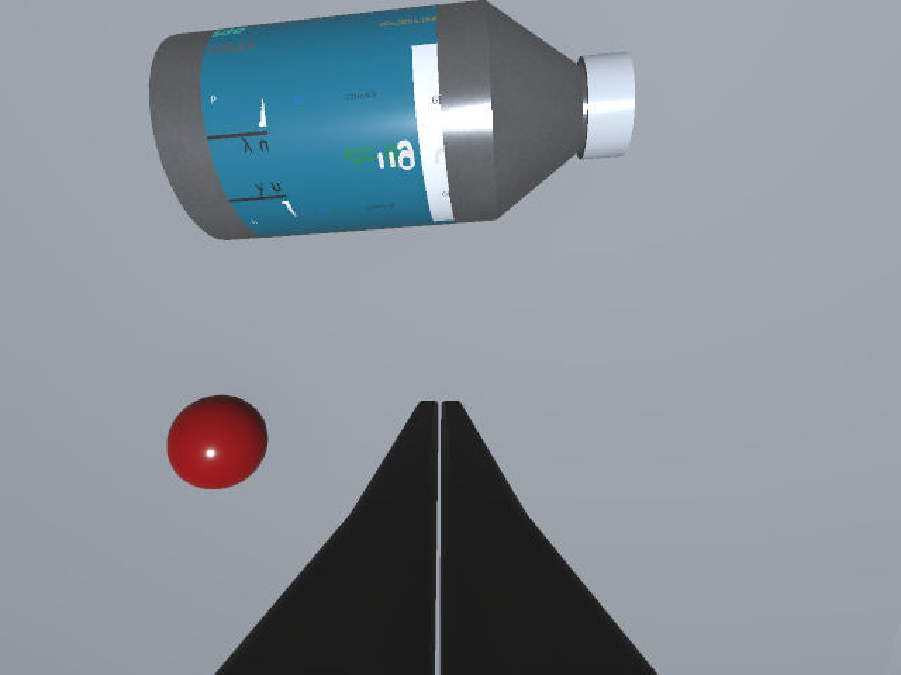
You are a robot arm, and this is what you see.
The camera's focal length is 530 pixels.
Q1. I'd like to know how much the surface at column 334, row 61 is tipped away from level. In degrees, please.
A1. 37°

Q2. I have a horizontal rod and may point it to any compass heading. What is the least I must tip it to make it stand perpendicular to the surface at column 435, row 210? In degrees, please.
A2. 42°

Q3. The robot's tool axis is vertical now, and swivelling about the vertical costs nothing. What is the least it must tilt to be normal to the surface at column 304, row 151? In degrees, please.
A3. 4°

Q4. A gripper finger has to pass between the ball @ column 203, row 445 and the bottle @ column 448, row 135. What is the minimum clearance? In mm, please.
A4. 82 mm

